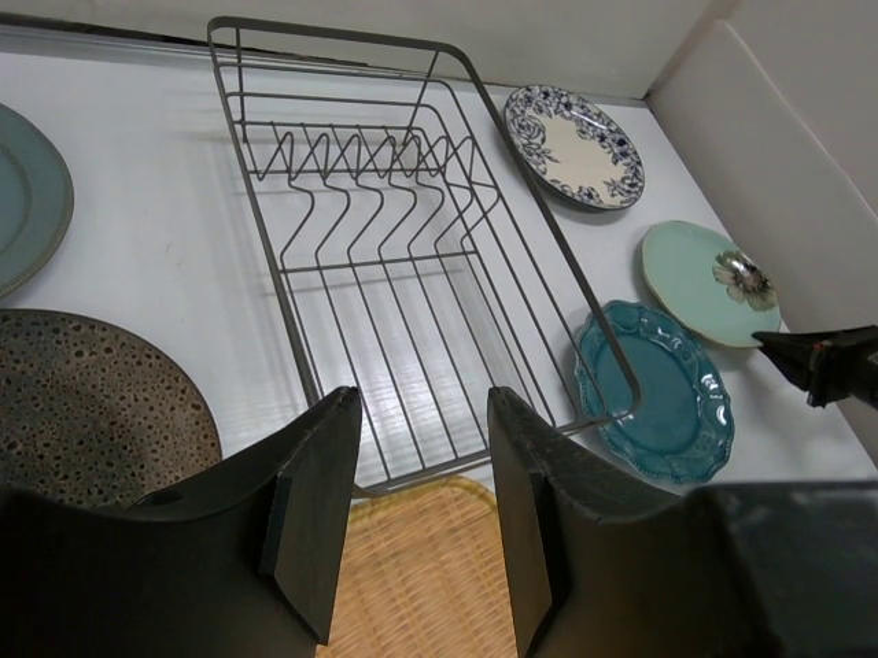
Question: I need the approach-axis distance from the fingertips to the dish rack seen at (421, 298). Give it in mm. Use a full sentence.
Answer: Counting only the direction the gripper points, the dish rack seen at (421, 298) is ahead of the jaw tips by 273 millimetres.

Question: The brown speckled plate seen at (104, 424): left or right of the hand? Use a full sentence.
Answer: To bring the tool in line with the brown speckled plate seen at (104, 424), nudge it left.

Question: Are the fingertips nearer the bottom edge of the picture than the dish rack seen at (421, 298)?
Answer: Yes.

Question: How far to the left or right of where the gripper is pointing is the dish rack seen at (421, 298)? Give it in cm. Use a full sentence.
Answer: The off-center distance of the dish rack seen at (421, 298) from the gripper centerline is 1.4 centimetres left.

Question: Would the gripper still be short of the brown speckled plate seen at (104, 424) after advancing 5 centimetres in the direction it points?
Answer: Yes.

